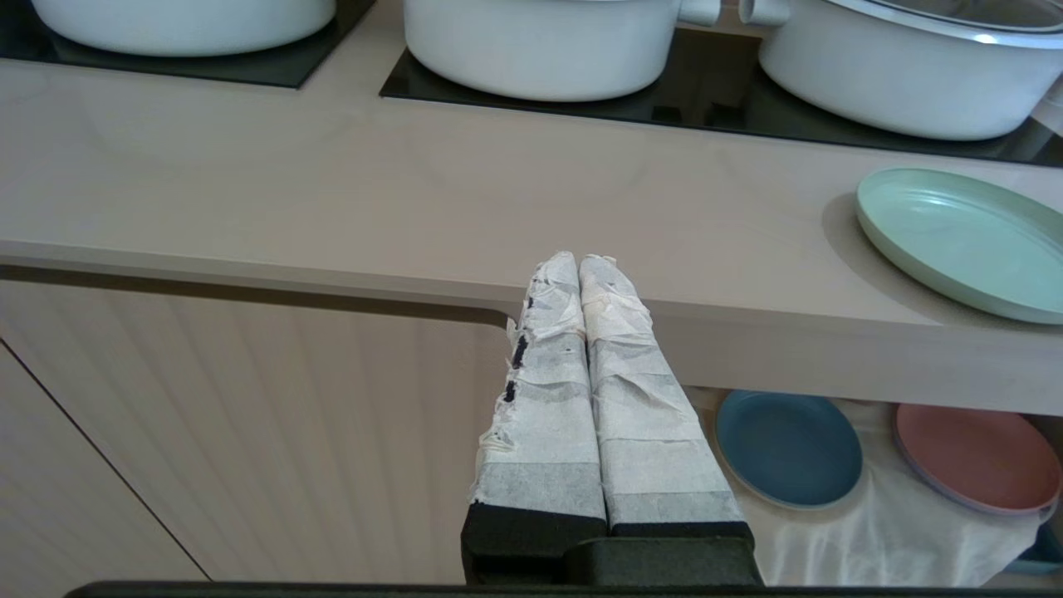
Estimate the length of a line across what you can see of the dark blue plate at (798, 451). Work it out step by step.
Physical size: about 19.4 cm
Edges: (717, 444), (862, 457)
Apparent size = sqrt((862 - 717)^2 + (457 - 444)^2) = 146 px
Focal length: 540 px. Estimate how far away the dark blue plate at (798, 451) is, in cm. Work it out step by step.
Depth = focal length * physical size / apparent size = 540 * 19.4 / 146 = 71.8 cm
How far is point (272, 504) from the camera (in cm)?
57.1
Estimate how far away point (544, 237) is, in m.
0.407
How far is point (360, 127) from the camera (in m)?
0.504
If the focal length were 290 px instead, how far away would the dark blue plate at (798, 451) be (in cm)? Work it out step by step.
Depth = focal length * physical size / apparent size = 290 * 19.4 / 146 = 38.5 cm
